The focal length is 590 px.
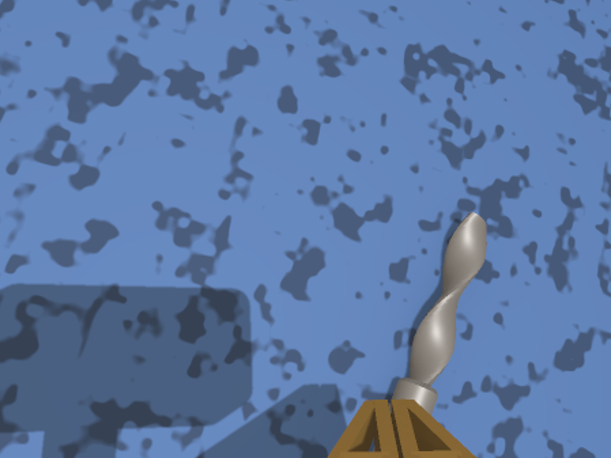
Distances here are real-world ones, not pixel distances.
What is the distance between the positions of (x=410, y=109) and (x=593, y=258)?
0.237ft

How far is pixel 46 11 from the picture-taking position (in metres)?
0.152

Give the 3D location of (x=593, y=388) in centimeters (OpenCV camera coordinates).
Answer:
(8.4, 4.6, 16.7)

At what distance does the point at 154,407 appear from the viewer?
140mm

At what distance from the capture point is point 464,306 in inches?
6.42

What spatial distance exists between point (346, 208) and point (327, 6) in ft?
0.197

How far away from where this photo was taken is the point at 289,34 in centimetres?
16.7

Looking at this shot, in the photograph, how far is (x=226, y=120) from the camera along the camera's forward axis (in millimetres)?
158

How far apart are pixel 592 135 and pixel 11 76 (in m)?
0.167

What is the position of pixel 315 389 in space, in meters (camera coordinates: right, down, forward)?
(0.002, 0.041, 0.149)

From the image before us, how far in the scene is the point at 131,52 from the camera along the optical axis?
0.155 meters

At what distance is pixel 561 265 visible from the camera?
0.567 feet

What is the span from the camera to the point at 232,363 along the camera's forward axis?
146 millimetres

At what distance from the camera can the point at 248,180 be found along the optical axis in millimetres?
156

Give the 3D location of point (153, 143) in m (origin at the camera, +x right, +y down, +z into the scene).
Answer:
(-0.039, -0.022, 0.152)

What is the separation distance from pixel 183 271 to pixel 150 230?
1.3 centimetres
